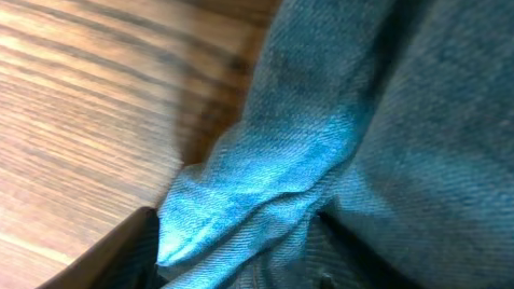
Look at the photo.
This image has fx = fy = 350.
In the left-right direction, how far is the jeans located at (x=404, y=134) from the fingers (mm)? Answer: Right: 32 mm.
